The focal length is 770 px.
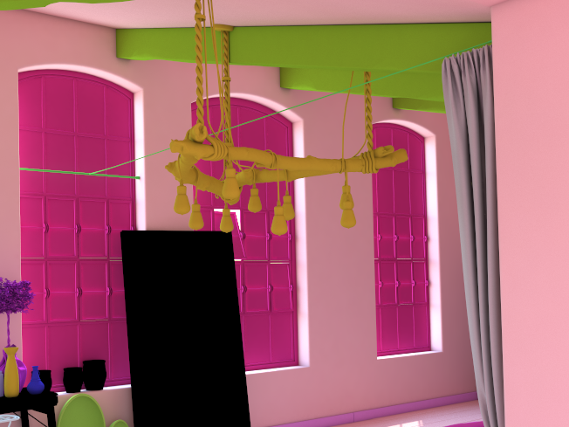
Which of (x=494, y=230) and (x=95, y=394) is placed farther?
(x=95, y=394)

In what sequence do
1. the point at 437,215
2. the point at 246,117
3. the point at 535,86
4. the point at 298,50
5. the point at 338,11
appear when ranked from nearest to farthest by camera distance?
the point at 535,86
the point at 338,11
the point at 298,50
the point at 246,117
the point at 437,215

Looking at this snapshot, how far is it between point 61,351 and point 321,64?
3761 mm

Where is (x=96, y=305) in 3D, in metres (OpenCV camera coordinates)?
(-1.80, 0.88, 7.36)

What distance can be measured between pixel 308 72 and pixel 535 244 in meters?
5.25

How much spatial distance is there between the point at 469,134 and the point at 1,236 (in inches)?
173

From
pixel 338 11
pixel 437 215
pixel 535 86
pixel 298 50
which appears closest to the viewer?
pixel 535 86

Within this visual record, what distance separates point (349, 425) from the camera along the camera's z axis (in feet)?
28.8

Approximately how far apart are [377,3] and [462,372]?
733 centimetres

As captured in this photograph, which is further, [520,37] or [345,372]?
[345,372]

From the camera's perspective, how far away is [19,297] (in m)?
6.28

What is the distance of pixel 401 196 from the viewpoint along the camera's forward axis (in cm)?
1021

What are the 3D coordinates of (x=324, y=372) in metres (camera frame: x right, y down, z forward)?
(0.46, 1.83, 8.81)

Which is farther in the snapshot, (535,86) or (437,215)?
(437,215)

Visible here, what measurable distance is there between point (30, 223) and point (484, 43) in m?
4.67

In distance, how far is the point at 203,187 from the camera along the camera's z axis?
17.7 feet

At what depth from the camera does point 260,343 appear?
28.0 ft

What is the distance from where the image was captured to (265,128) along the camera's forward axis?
8.86m

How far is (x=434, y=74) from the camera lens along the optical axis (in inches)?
277

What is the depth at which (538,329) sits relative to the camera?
3.45 metres

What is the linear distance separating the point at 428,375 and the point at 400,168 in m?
2.72

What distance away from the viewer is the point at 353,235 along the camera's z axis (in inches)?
365

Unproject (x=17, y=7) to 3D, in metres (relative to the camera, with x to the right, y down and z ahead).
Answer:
(-1.42, -1.09, 4.20)
